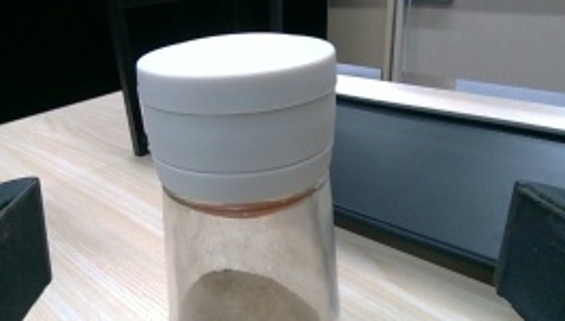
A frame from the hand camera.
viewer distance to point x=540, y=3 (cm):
142.6
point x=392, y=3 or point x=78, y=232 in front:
point x=78, y=232
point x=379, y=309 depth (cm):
24.3
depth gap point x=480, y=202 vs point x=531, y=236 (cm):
24.4
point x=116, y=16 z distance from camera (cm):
35.6
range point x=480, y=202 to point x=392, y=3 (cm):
144.8
